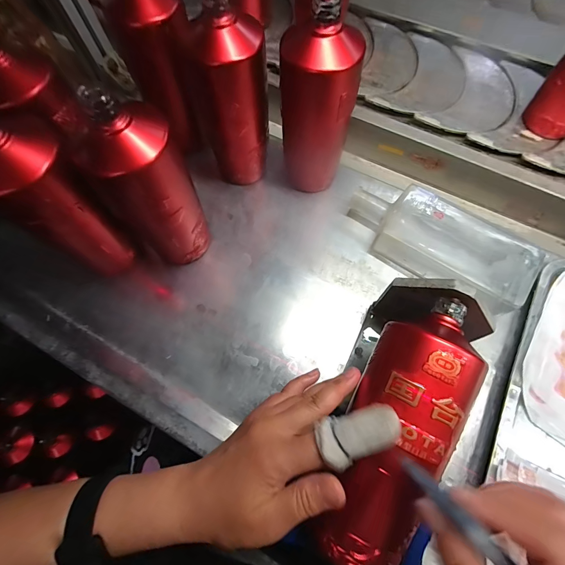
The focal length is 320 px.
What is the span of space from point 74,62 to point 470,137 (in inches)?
24.26

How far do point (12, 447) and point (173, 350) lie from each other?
664 mm

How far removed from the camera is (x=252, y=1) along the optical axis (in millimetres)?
507

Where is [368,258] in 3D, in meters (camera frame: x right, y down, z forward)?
(0.114, -0.032, 0.418)

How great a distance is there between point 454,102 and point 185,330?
0.514m

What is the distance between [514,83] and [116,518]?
73.0cm

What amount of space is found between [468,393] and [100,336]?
387mm

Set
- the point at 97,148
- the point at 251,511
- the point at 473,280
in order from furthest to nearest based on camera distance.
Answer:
1. the point at 473,280
2. the point at 97,148
3. the point at 251,511

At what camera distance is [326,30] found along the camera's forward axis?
29.0 cm

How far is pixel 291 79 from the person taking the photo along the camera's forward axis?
32.6 cm

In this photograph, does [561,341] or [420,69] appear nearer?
[561,341]

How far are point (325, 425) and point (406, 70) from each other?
54.7cm

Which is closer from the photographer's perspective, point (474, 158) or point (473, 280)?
point (473, 280)

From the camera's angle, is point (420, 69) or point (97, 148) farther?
point (420, 69)

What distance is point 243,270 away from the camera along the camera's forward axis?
16.21 inches

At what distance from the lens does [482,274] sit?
358 mm

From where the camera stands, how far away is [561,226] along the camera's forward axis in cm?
43.9

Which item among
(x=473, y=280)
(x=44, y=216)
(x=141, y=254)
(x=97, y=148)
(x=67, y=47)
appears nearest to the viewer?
(x=97, y=148)

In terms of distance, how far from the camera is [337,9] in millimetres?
278

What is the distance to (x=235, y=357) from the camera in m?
0.370

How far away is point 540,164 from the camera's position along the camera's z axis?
425mm

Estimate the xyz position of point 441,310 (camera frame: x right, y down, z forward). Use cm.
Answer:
(13.7, 2.4, 27.1)

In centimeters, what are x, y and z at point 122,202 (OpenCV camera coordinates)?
(-15.7, -7.9, 30.9)
